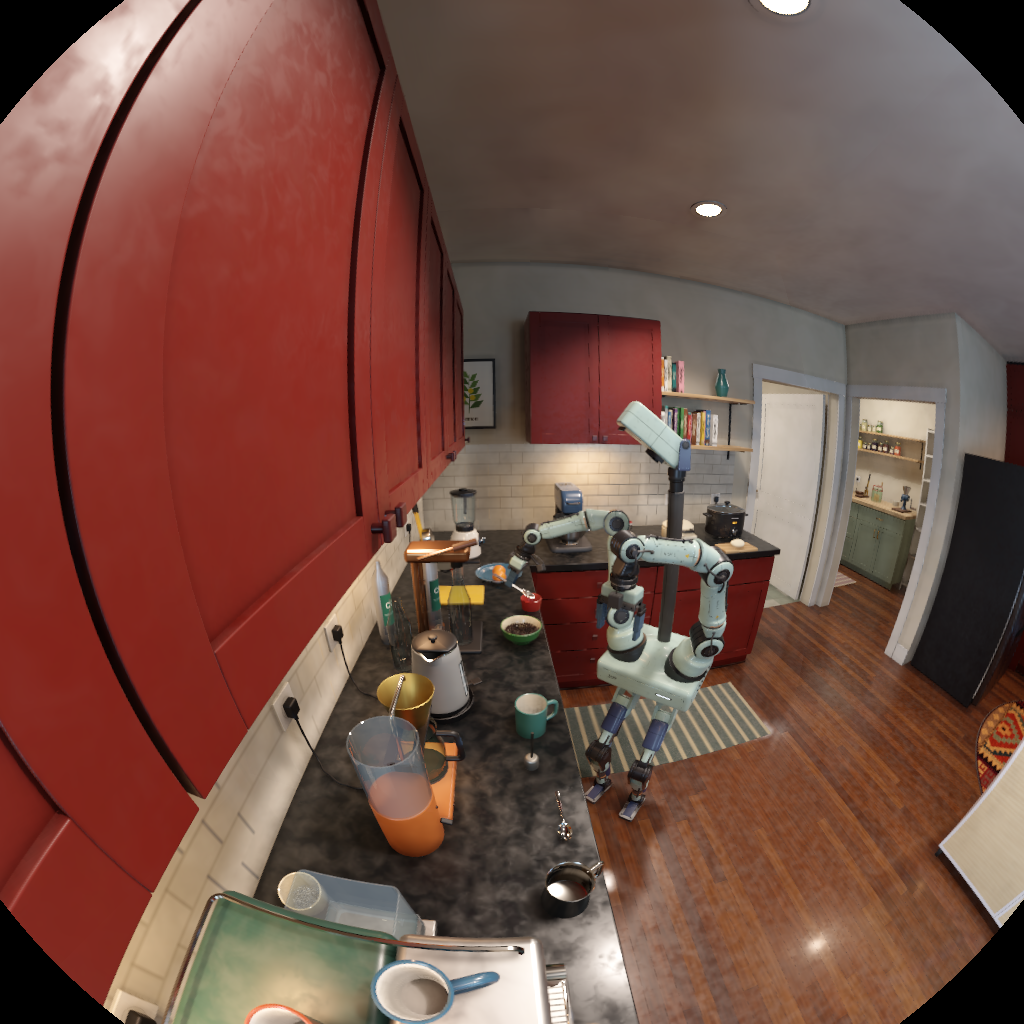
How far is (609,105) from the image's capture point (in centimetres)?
70.0

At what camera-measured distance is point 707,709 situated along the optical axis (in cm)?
196.7

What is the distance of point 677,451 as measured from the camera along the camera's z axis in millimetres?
1024

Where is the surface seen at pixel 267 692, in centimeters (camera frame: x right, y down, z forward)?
(-15.7, 11.6, 19.6)

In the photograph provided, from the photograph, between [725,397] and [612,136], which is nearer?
[612,136]

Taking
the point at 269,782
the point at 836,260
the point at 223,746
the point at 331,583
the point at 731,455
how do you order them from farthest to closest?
the point at 731,455 > the point at 836,260 > the point at 269,782 > the point at 331,583 > the point at 223,746

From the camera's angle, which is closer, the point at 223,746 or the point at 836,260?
the point at 223,746

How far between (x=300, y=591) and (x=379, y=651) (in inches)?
43.22

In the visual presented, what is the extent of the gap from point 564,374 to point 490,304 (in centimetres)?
73.2

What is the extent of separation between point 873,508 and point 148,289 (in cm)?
549.8

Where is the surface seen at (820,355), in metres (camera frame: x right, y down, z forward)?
(2.669, -1.354, 2.405)

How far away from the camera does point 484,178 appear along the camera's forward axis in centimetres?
119.4

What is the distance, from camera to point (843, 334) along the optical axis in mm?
2355

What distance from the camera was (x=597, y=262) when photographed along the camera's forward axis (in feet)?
7.038

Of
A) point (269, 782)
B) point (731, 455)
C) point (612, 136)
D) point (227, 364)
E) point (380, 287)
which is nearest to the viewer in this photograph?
point (227, 364)

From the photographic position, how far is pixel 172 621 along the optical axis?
12.4 centimetres

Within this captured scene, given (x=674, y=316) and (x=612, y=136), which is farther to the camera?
(x=674, y=316)

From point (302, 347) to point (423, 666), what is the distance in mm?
809

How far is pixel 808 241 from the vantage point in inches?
49.35

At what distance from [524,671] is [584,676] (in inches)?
50.68

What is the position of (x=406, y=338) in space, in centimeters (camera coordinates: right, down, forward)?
(-19.9, -32.7, 66.1)

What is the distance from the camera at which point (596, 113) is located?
0.749m

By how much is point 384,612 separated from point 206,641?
1.159 m
